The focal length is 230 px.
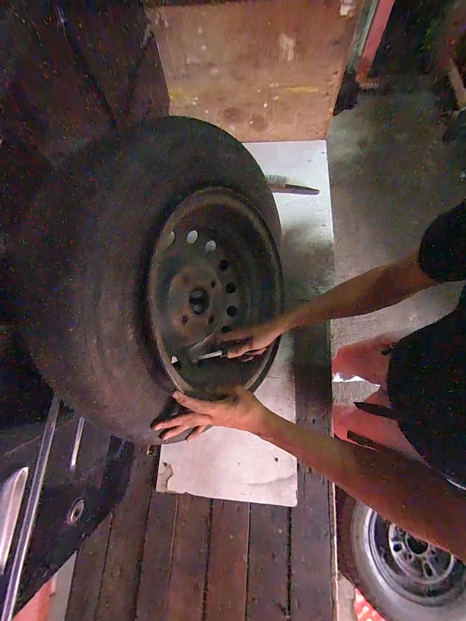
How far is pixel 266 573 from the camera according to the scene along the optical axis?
56.8cm

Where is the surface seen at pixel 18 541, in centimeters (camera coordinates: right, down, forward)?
(-28.7, 31.0, 31.3)

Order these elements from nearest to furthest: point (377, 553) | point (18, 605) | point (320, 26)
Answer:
point (18, 605), point (320, 26), point (377, 553)

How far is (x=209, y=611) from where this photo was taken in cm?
54.1

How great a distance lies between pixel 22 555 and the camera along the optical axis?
315mm

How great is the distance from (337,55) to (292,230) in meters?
0.470

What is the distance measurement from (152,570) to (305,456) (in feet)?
1.888

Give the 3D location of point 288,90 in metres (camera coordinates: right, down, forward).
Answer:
(0.173, -0.680, 0.724)

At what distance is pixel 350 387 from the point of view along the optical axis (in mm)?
1228

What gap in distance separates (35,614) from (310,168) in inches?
54.14

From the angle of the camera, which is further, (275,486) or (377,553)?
(377,553)

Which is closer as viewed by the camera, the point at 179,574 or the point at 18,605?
the point at 18,605

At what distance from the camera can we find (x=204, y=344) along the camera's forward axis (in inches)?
20.13

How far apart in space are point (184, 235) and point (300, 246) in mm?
416

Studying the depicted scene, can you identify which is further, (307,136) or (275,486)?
(307,136)

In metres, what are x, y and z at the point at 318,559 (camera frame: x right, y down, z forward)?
(0.212, 0.617, 0.579)

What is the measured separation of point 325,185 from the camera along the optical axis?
2.649 feet

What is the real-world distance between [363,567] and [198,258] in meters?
1.175

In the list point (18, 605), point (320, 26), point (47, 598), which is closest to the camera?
point (18, 605)

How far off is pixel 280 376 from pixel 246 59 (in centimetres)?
83.0

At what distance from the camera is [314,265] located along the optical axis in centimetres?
74.2

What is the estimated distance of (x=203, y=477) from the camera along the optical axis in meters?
0.587

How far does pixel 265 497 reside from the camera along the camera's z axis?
579 millimetres
